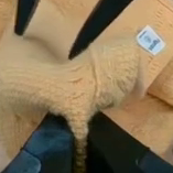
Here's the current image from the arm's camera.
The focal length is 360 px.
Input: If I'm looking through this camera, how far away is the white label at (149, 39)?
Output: 43.3 cm
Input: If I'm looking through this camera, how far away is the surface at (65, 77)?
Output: 10.6 cm
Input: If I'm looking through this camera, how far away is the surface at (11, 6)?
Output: 41.4 cm
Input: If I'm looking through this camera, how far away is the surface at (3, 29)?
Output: 40.8 cm
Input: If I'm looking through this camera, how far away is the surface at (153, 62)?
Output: 42.9 cm
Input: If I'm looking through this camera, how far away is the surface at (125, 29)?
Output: 43.2 cm
